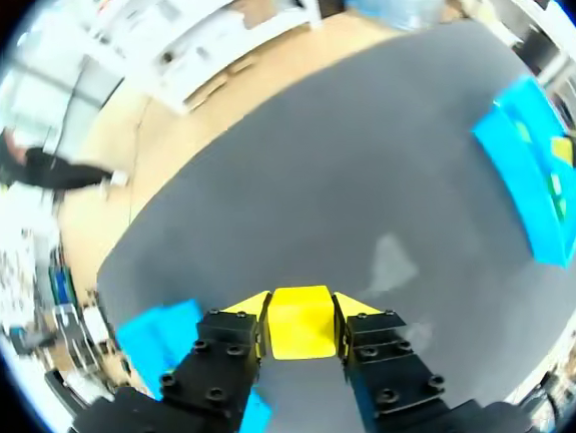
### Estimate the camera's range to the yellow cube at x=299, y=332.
Roughly 0.099 m

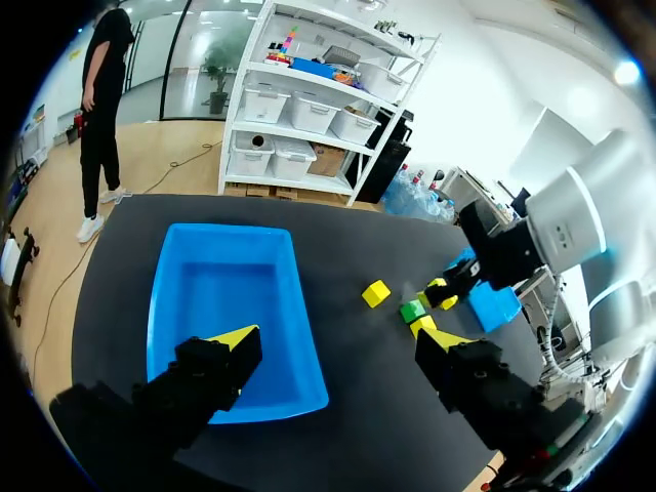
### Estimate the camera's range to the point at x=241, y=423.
Roughly 0.162 m

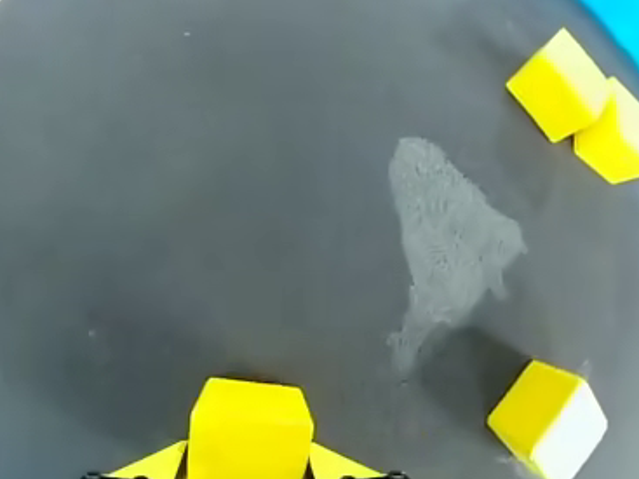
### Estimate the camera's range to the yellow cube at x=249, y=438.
Roughly 0.077 m

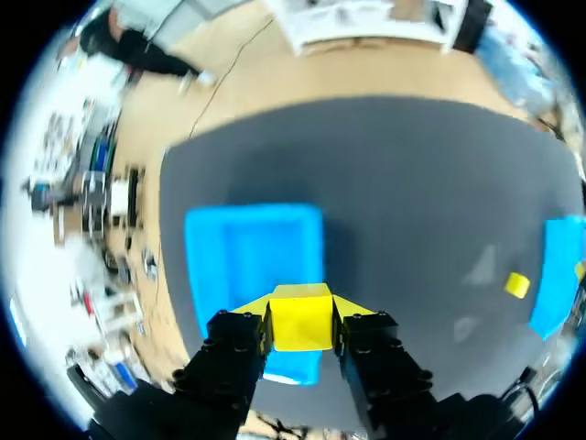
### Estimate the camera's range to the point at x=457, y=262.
Roughly 0.195 m

